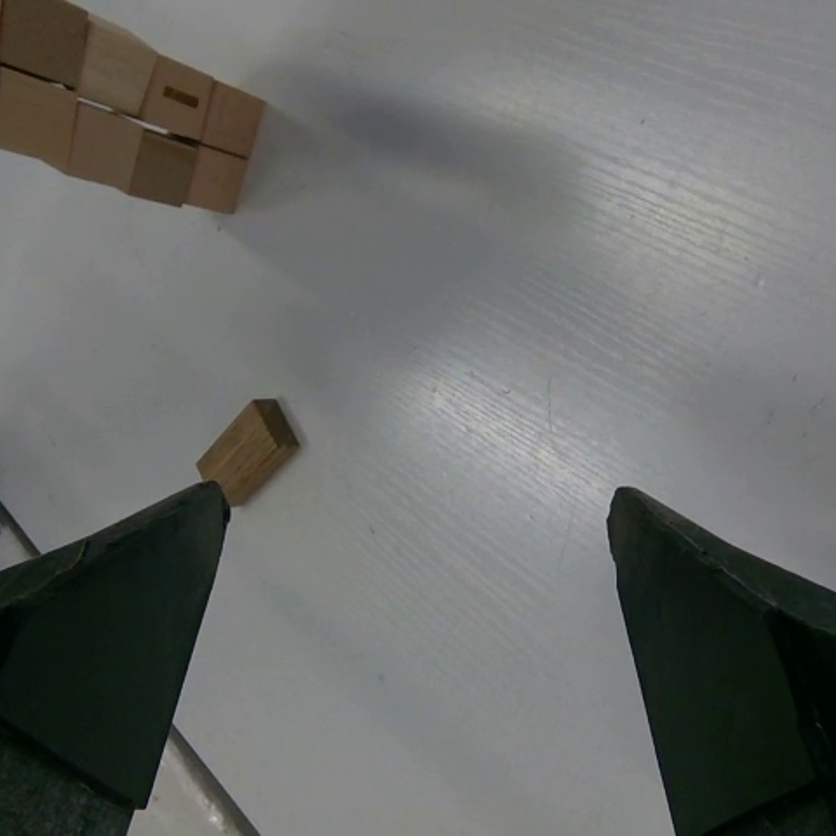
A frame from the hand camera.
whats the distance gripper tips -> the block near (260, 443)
20.2 centimetres
